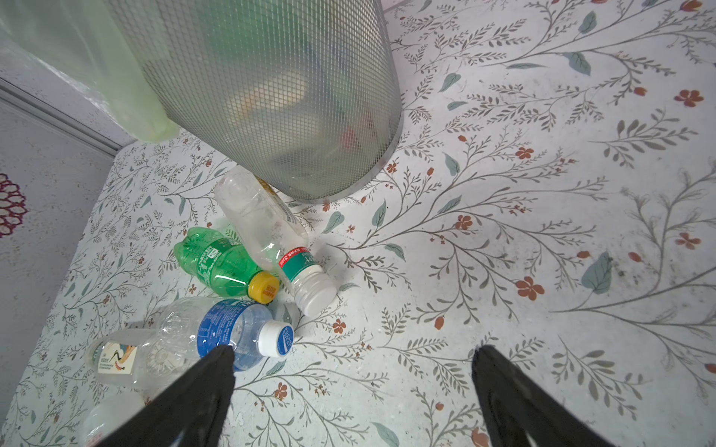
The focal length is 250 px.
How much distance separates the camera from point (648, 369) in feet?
0.56

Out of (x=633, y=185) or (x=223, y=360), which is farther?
(x=633, y=185)

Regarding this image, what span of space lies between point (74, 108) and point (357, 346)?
0.87 metres

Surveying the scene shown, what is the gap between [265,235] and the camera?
270 mm

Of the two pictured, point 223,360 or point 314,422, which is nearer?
point 223,360

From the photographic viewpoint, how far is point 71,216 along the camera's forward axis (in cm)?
62.5

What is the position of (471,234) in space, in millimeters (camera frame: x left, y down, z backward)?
(-114, 15, -247)

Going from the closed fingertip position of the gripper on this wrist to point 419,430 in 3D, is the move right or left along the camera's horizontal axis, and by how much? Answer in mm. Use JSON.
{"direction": "right", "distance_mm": 54}

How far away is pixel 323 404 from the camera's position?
0.24m

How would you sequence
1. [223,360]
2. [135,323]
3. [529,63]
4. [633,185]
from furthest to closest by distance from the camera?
1. [135,323]
2. [529,63]
3. [633,185]
4. [223,360]

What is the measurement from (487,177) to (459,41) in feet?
0.67

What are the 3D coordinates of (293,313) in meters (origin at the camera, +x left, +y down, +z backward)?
(0.073, 0.105, -0.292)

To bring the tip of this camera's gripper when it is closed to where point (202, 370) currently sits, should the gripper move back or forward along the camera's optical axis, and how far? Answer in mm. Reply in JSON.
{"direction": "back", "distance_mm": 17}

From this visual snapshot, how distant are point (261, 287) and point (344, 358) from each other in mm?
112

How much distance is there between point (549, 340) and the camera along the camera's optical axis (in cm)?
19.5

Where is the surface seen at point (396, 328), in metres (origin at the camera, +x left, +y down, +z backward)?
(-0.039, 0.101, -0.242)

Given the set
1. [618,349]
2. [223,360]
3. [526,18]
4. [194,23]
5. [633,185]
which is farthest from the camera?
[526,18]

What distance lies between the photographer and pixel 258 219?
280 mm

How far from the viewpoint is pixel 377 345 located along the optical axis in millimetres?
243

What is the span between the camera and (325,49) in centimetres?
18.3

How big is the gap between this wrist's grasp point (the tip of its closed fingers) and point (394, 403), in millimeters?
167

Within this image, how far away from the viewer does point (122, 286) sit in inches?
17.57

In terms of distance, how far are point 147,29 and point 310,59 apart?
0.303 ft

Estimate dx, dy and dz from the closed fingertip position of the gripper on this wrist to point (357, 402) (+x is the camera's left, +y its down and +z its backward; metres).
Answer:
(-0.002, 0.111, -0.137)

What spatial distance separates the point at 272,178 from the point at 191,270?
153 mm

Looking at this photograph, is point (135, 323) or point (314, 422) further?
point (135, 323)

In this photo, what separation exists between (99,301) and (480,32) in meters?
0.75
